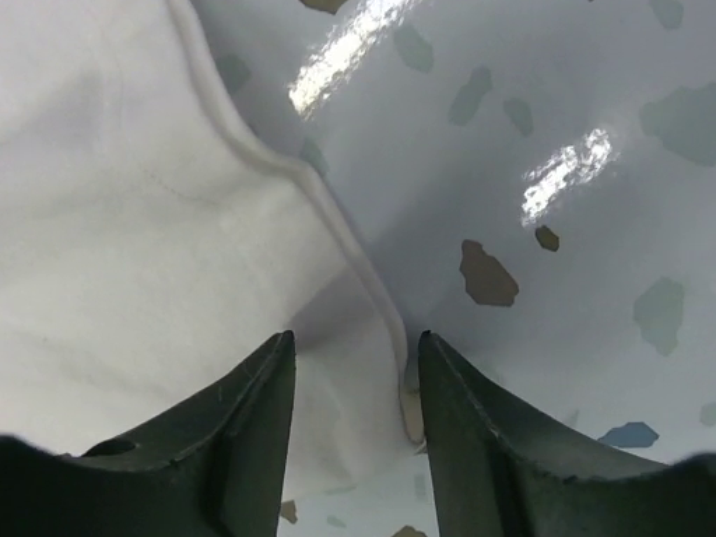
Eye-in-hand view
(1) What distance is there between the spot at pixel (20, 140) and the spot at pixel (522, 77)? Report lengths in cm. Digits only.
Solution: 13.0
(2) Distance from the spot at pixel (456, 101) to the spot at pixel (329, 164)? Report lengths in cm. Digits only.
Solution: 3.4
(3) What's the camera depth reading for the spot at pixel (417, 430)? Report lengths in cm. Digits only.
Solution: 16.1
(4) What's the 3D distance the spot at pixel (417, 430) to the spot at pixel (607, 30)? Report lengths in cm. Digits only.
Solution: 11.4
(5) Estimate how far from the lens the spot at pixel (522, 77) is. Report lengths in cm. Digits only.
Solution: 12.5
